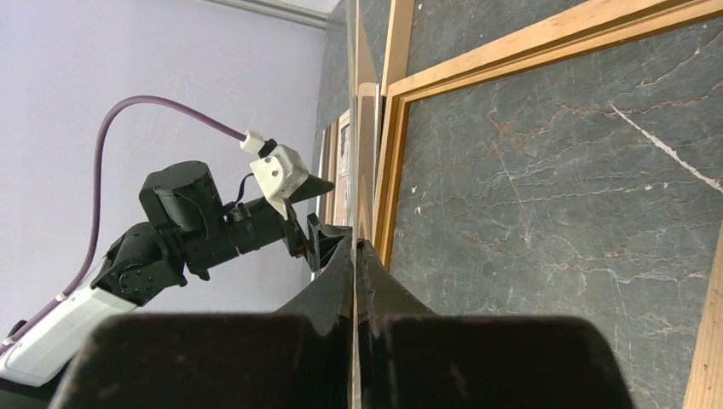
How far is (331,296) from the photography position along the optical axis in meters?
0.087

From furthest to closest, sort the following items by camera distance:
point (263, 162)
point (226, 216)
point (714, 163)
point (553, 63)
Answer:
point (226, 216) > point (263, 162) > point (553, 63) > point (714, 163)

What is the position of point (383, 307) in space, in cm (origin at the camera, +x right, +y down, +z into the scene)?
(0.5, 2.2, 8.0)

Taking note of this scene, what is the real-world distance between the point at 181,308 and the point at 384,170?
27.67 inches

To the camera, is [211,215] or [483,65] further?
[211,215]

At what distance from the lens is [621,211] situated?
18.2cm

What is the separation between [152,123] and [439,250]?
0.738 m

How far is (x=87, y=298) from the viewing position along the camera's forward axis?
0.399 metres

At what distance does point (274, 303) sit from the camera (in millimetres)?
952

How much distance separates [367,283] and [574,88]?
19.2cm

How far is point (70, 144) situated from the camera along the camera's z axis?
29.78 inches

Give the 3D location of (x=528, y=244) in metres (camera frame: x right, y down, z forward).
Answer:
(0.108, 0.025, 0.236)

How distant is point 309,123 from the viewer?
0.908 meters

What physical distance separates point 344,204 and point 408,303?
0.510m

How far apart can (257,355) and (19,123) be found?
0.977 meters

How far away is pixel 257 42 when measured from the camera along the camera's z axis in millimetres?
848

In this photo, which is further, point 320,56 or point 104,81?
point 320,56

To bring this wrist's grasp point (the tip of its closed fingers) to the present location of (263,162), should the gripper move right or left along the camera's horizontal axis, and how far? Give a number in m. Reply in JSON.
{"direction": "left", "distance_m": 0.097}

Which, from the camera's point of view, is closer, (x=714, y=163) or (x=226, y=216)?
(x=714, y=163)

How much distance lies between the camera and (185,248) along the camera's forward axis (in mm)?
400

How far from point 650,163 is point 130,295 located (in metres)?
0.466

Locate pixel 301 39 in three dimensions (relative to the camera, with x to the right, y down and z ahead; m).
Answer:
(-0.139, -0.398, 0.879)

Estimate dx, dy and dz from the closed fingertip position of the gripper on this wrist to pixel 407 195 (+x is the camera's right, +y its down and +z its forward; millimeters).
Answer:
(54, -28, 247)

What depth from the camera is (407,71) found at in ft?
1.375

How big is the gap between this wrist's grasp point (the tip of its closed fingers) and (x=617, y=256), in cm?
13.4

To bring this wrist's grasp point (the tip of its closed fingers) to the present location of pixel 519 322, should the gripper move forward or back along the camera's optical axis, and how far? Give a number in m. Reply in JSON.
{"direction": "back", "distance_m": 0.116}

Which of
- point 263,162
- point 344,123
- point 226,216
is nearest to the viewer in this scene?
point 263,162
